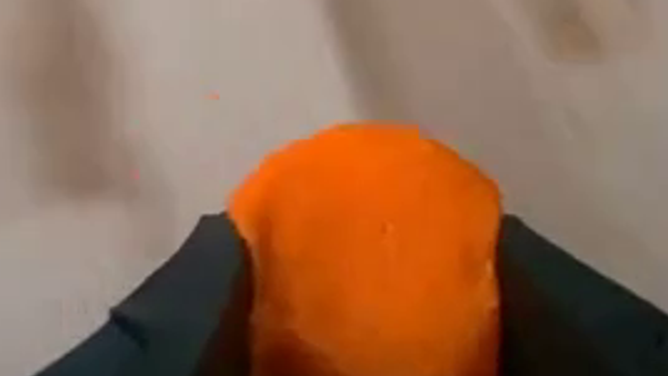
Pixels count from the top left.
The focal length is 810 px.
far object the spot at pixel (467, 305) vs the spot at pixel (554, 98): spot at pixel (554, 98)
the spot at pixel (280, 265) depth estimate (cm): 9.4
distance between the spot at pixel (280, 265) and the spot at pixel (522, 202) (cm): 6.1
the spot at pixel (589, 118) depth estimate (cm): 15.3
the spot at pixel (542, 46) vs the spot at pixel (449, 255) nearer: spot at pixel (449, 255)
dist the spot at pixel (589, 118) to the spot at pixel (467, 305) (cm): 7.3
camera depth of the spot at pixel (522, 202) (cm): 14.1
